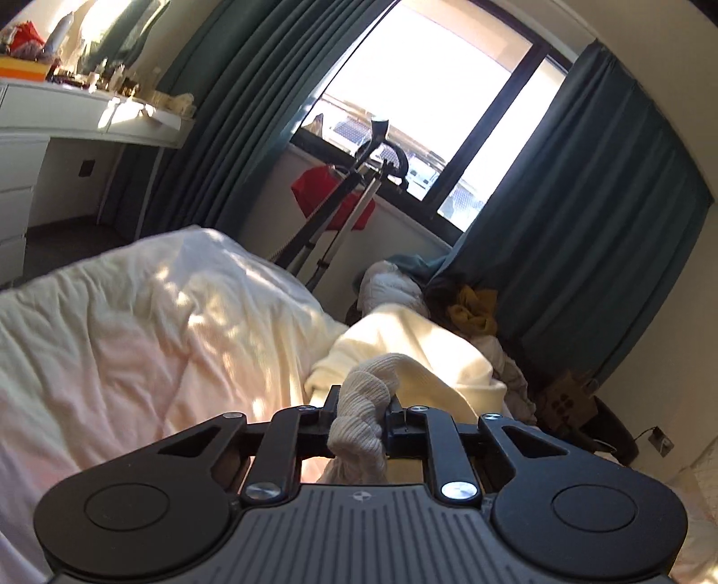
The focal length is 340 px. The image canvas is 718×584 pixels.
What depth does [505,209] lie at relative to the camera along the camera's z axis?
140.8 cm

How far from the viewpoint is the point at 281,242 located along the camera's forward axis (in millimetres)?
1647

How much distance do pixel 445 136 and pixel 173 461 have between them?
187.8 cm

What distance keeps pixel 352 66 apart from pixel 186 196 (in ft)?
3.722

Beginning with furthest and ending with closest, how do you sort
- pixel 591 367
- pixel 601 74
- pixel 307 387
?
1. pixel 591 367
2. pixel 601 74
3. pixel 307 387

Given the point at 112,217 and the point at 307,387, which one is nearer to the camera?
the point at 307,387

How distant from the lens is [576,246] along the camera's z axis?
148.9 centimetres

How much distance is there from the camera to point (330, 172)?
52.57 inches

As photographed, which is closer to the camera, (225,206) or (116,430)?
(116,430)

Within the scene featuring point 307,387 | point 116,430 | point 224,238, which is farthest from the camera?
point 224,238

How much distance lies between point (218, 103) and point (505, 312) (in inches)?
73.31

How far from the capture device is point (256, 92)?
52.67 inches

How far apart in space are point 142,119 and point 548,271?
2.023 m

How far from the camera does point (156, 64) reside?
1083 millimetres

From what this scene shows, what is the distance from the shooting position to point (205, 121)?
1.374 meters

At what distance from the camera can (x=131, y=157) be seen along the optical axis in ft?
4.444

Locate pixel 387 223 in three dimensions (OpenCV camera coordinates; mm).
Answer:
(115, -429, 1594)

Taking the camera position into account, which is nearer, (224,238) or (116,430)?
(116,430)

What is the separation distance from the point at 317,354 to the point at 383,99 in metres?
1.612

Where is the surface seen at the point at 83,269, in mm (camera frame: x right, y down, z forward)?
(-340, -52, 295)

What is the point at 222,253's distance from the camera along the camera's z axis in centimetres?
52.9

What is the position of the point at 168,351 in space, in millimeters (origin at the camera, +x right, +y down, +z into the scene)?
(-205, 42, 307)

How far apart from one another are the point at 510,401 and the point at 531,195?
3.187 ft
